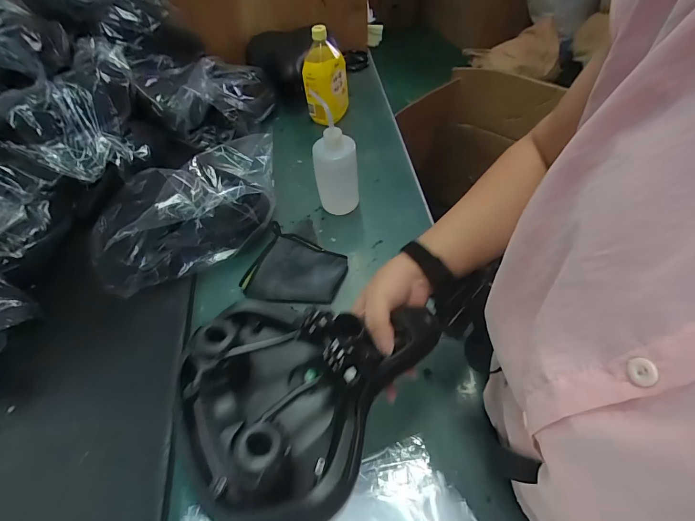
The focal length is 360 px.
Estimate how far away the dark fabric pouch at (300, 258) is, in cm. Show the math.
Opposite edges: (257, 258), (335, 296)
Real span ≈ 15.1 cm
Span in pixels = √((335 - 257)² + (296 - 258)²) = 87 px
Depth = focal length · real span / span in pixels = 360 · 15.1 / 87 = 62.5 cm
